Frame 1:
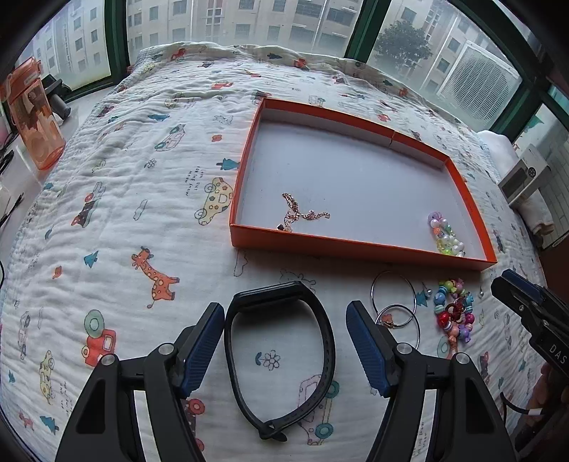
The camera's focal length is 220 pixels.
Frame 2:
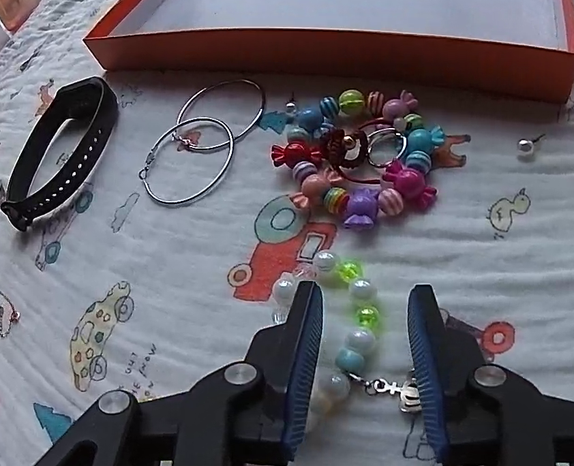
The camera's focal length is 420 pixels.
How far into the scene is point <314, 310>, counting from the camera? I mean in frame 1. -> The image puts point <314, 310> at a depth of 13.9 centimetres.
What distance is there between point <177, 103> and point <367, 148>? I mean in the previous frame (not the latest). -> The actual distance between point <177, 103> and point <367, 148> is close to 28.5 centimetres.
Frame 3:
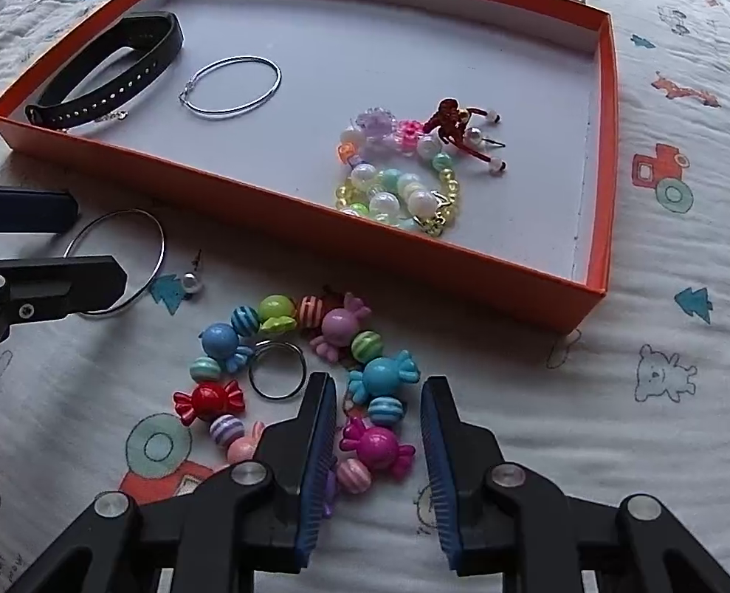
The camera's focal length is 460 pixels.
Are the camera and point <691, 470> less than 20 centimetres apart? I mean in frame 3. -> yes
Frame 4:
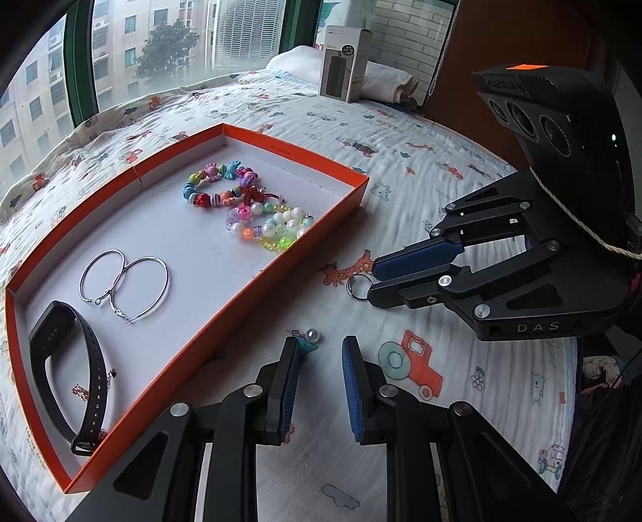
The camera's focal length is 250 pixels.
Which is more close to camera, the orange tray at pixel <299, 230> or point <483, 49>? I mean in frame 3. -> In the comparison between the orange tray at pixel <299, 230> and point <483, 49>, the closer to the camera is the orange tray at pixel <299, 230>.
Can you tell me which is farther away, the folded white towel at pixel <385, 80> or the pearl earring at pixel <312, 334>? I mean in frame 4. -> Checking the folded white towel at pixel <385, 80> against the pearl earring at pixel <312, 334>, the farther from the camera turns out to be the folded white towel.
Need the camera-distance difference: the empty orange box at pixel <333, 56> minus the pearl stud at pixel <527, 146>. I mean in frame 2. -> The distance from the camera to the empty orange box at pixel <333, 56> exceeds that to the pearl stud at pixel <527, 146> by 4.0 centimetres.
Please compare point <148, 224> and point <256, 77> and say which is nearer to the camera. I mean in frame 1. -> Of point <148, 224> and point <256, 77>, the shallower in depth is point <148, 224>.
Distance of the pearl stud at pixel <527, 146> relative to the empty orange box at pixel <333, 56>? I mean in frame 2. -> The straight-line distance between the empty orange box at pixel <333, 56> and the pearl stud at pixel <527, 146> is 9.9 centimetres.
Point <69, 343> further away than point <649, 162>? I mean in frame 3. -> no
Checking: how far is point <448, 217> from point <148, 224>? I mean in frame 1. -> A string stretched from point <448, 217> to point <148, 224> would measure 34.1 centimetres.
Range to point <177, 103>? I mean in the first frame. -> The range from the camera to point <177, 103> is 24.7 centimetres.
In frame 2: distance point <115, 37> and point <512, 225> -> The estimated distance from point <512, 225> to point <115, 37> is 25.0 centimetres.
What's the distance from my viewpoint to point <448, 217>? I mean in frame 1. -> Seen from the camera, point <448, 217> lies at a depth of 23.0 centimetres.
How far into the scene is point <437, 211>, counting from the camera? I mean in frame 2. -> The range from the camera to point <437, 211> is 14.9 centimetres.
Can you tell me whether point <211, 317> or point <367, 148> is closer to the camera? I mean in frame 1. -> The nearer to the camera, of point <211, 317> and point <367, 148>, is point <211, 317>.
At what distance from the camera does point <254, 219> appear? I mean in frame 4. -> Measured from the camera, point <254, 219> is 17.9 centimetres away.
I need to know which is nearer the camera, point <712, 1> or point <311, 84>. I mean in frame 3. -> Of point <712, 1> and point <311, 84>, the camera is closer to point <311, 84>.
